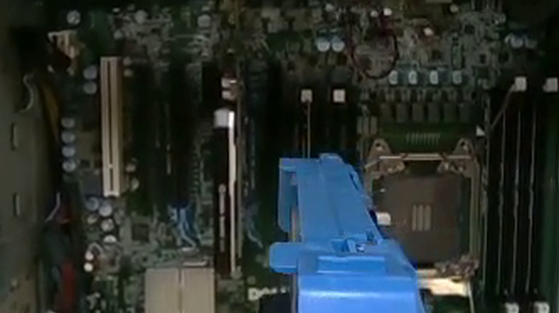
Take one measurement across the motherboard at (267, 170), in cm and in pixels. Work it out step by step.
Physical size ~ 31.9 cm
Edge pixels: (62, 171), (553, 169)
Apparent size = sqrt((553 - 62)**2 + (171 - 169)**2) = 491 px
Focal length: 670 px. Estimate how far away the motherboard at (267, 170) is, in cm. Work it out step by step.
Distance from the camera = focal length * physical size / apparent size = 670 * 31.9 / 491 = 43.5 cm
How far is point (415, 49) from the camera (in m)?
0.427
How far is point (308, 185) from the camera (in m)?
0.207
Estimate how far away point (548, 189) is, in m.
0.441
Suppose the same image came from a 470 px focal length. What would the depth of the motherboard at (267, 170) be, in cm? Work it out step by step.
Distance from the camera = focal length * physical size / apparent size = 470 * 31.9 / 491 = 30.5 cm
